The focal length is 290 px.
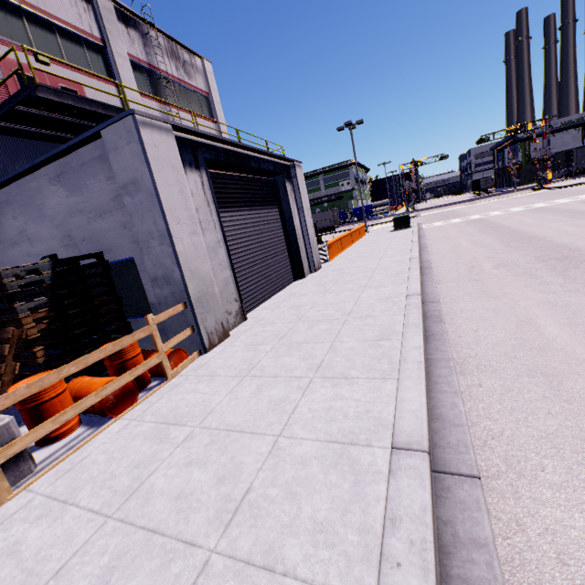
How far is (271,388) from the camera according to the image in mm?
4461

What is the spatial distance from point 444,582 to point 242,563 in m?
1.40

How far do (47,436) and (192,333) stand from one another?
276cm

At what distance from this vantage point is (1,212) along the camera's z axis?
8117 mm

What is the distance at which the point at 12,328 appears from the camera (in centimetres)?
507

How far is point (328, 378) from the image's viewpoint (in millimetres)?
4363

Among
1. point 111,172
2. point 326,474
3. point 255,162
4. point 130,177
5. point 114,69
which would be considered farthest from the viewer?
point 114,69

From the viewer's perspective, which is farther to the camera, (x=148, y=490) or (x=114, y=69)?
(x=114, y=69)

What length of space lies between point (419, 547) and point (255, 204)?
31.7 feet

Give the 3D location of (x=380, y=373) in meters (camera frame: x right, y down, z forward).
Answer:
(1.27, 1.16, 4.21)

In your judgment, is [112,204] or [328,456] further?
[112,204]

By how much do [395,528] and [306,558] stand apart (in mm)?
677

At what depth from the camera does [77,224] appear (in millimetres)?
7105

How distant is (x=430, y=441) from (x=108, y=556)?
313 centimetres

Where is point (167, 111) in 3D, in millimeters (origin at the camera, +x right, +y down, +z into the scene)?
(-7398, -10759, 17344)

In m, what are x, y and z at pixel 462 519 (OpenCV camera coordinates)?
(1.34, 1.79, 2.30)

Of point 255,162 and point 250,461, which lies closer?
point 250,461

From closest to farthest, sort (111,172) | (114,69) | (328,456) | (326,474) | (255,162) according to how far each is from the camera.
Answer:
(326,474), (328,456), (111,172), (255,162), (114,69)

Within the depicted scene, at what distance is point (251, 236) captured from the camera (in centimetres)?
967

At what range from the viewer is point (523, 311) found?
573cm

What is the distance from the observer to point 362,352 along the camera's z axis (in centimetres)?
495

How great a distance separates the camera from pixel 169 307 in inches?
254

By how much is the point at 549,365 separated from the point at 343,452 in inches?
127
